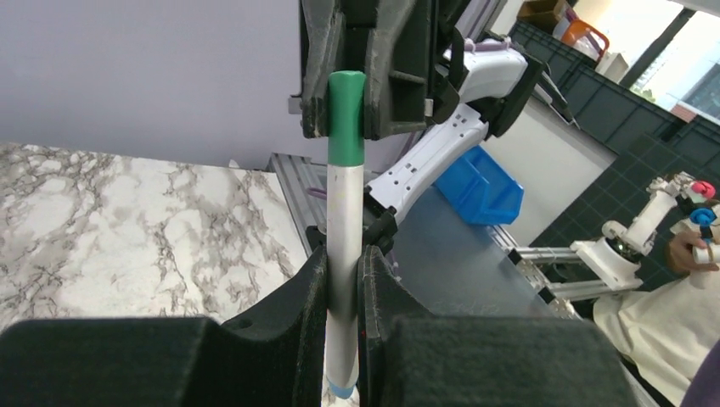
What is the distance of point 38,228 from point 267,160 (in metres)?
0.40

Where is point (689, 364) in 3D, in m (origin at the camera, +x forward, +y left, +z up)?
(0.826, -0.737, -0.354)

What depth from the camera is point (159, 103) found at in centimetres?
59.5

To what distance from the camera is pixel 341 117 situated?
119 millimetres

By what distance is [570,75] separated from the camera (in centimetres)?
217.4

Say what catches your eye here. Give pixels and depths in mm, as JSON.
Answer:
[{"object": "pen", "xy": [344, 220], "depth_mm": 124}, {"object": "green cap", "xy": [347, 118], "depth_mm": 119}, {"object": "blue bin", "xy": [479, 186], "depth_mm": 848}]

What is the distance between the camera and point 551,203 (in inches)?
86.53

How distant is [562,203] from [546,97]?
1744 millimetres

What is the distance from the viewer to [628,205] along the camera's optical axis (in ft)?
5.94

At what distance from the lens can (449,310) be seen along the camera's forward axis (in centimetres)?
62.9

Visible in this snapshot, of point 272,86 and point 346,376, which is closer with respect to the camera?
point 346,376

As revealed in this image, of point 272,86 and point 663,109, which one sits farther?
point 663,109

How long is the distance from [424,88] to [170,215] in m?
0.47

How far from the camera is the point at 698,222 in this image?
2.720ft

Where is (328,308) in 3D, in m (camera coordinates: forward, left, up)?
(0.131, 0.013, -0.036)

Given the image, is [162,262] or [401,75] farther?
[162,262]

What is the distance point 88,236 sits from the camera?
45.0 cm

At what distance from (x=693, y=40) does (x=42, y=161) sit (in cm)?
284.2
